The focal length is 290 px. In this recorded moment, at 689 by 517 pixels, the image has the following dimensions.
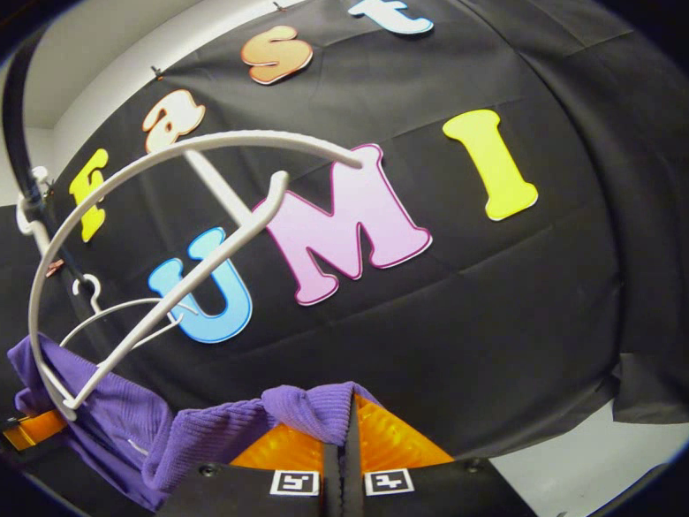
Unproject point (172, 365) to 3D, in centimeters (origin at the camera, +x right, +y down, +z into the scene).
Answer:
(-53.9, 37.8, 70.9)

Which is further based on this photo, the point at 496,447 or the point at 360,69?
the point at 496,447

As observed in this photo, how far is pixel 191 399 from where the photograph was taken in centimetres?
71.9

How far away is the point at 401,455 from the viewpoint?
0.248ft

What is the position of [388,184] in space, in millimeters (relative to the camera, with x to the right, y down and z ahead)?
(95, -182, 589)

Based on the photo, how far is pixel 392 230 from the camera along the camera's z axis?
23.53 inches

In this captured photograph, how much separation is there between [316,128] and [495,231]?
1.619 feet

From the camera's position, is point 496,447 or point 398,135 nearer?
point 398,135

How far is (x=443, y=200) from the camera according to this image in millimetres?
579

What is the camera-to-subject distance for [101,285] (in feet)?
2.342

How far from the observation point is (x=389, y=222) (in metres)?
0.597

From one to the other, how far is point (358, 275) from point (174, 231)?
51.5 centimetres

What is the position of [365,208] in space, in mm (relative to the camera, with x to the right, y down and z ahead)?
(45, -123, 600)

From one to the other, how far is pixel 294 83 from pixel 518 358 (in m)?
1.035

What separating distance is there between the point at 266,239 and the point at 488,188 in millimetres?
529

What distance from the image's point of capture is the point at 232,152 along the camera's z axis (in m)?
0.634

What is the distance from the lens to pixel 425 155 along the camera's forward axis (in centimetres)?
57.5

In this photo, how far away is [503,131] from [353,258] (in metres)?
0.511

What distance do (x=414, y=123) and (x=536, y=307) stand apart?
1.952 feet

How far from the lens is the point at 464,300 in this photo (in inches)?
23.84

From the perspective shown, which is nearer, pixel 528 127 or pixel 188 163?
pixel 528 127
